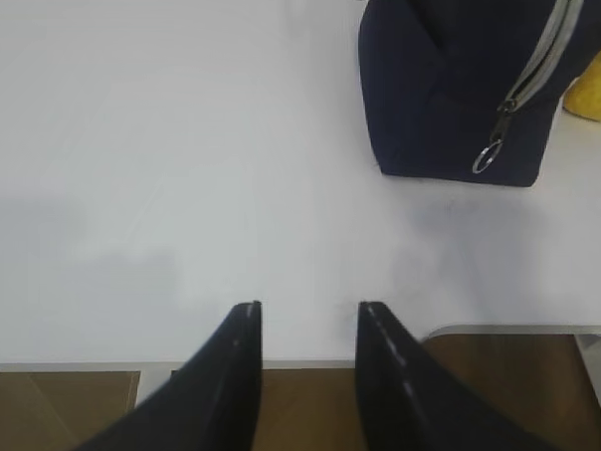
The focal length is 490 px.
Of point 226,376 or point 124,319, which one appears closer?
point 226,376

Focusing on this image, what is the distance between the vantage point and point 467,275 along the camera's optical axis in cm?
36.9

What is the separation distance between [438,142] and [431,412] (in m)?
0.302

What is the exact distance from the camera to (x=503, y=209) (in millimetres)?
407

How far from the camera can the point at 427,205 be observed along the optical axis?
1.323ft

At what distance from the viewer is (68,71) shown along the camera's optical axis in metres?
0.459

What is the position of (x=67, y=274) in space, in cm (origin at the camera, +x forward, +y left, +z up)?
(34.0, 16.0, -3.3)

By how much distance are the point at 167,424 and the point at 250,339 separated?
31 mm

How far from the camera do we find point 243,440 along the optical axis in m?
0.094

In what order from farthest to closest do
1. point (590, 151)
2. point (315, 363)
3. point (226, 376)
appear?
point (590, 151)
point (315, 363)
point (226, 376)

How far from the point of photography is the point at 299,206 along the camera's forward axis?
0.393 meters

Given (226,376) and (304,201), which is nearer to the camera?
(226,376)

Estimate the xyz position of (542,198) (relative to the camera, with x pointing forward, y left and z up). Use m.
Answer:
(0.417, -0.205, 0.023)

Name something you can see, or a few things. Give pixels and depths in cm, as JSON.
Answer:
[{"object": "bag", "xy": [451, 75], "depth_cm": 30.5}]

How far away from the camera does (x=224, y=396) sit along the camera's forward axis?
0.258 feet

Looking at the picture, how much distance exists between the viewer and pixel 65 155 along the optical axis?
400 millimetres

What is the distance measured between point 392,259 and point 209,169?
6.53 inches

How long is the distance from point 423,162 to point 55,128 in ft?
1.005
